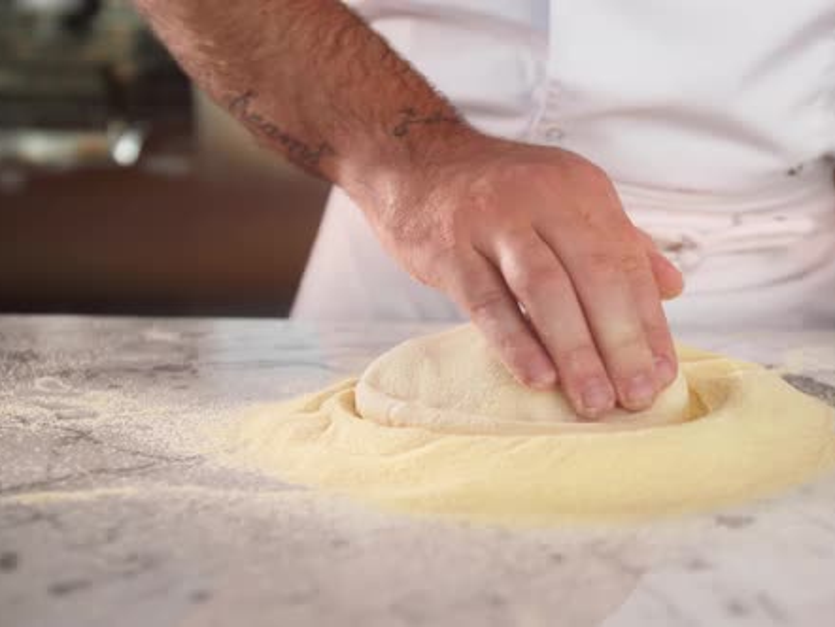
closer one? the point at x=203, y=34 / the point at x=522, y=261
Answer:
The point at x=522, y=261 sits closer.
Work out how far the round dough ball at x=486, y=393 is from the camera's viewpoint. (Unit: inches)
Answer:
The camera is 34.1 inches from the round dough ball at x=486, y=393.
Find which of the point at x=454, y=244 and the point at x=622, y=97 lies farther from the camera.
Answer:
The point at x=622, y=97, it's more distant.
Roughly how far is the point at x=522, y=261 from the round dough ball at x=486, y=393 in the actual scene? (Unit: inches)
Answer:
Estimated: 2.7 inches.
